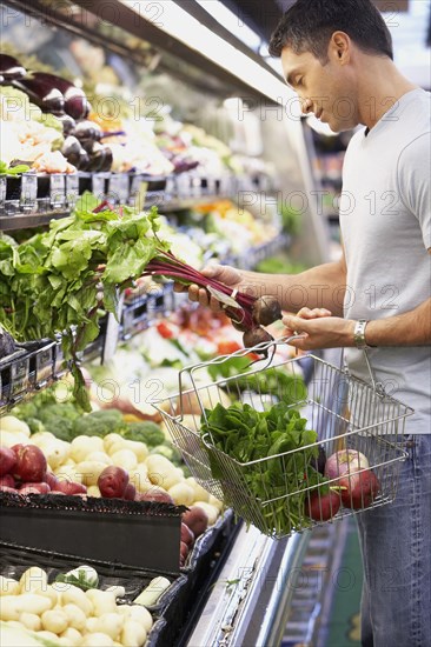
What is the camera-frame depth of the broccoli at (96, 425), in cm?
351.8
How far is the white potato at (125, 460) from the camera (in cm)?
320.5
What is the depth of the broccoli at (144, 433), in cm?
358.6
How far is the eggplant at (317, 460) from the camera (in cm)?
231.2
